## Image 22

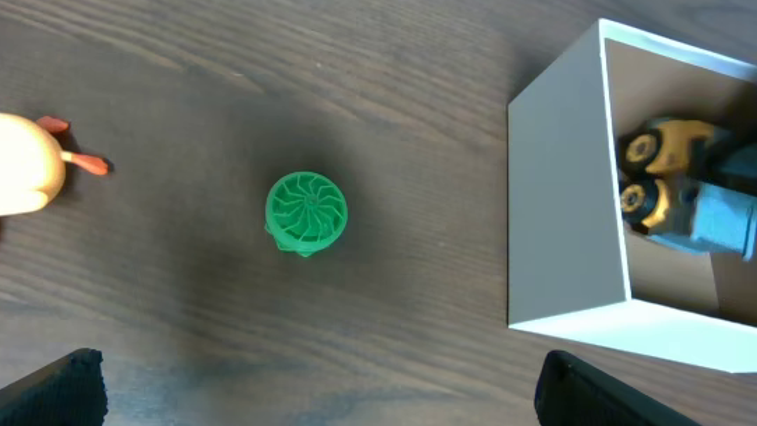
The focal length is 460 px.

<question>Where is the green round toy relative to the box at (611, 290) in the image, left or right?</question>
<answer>Left.</answer>
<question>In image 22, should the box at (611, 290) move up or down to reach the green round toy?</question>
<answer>Up.</answer>
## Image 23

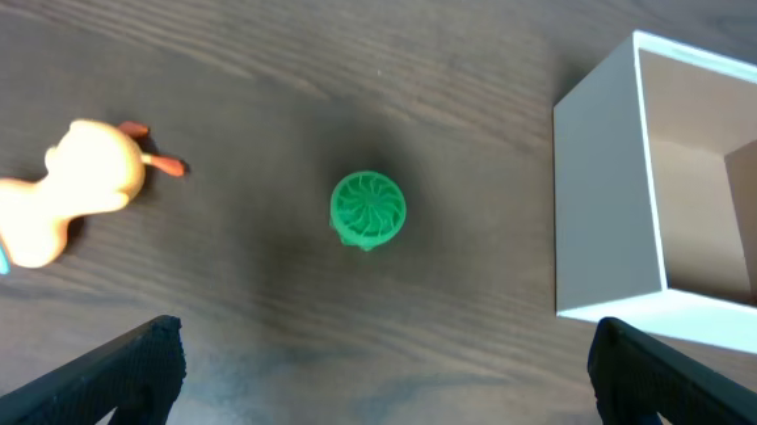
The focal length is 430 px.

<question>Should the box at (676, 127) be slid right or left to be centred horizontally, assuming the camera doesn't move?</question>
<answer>Left.</answer>
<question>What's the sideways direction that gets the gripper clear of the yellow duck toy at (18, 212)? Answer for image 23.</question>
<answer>Right.</answer>
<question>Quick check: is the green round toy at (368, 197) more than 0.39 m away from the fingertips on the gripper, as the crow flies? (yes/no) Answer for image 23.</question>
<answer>No.</answer>
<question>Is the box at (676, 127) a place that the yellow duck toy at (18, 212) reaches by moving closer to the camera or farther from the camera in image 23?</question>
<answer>Farther.</answer>
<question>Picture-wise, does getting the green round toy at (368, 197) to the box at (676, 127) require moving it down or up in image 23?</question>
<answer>Up.</answer>
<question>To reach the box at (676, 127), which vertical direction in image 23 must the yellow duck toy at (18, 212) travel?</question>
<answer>Up.</answer>
